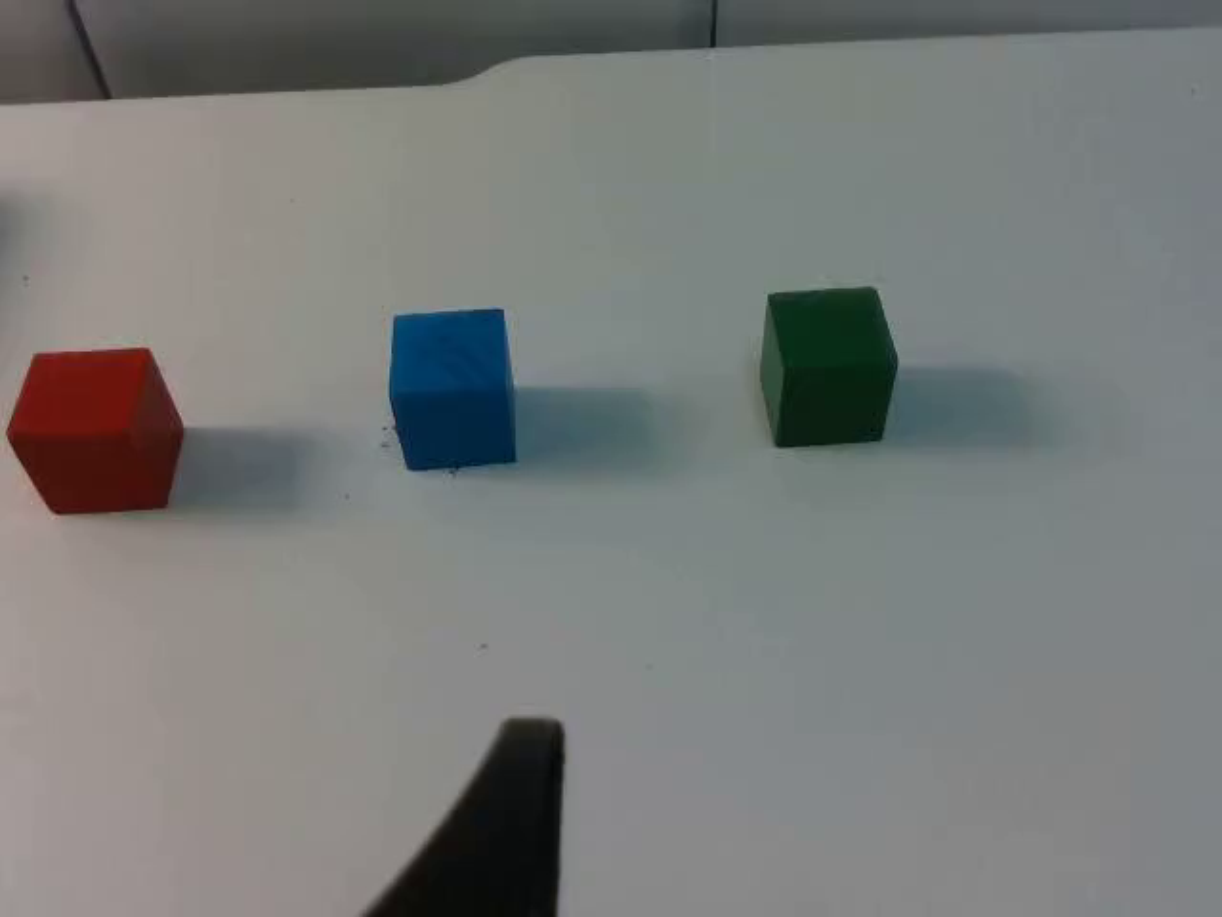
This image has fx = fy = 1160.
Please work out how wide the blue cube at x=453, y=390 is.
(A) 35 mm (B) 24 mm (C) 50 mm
C
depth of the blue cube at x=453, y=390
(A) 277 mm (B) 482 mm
B
